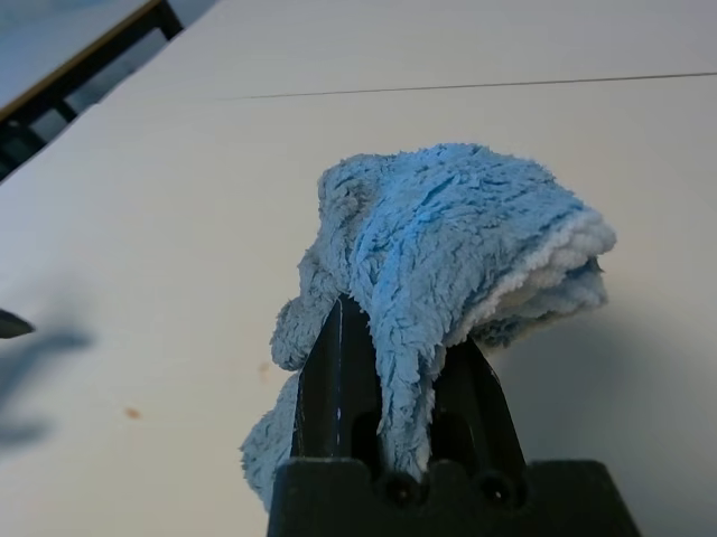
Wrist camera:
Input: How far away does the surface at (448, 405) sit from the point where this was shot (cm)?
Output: Around 8.0 centimeters.
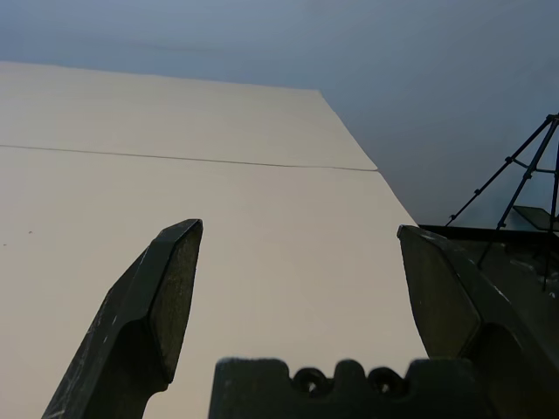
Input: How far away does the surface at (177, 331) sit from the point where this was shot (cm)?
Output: Around 9.4 centimeters.
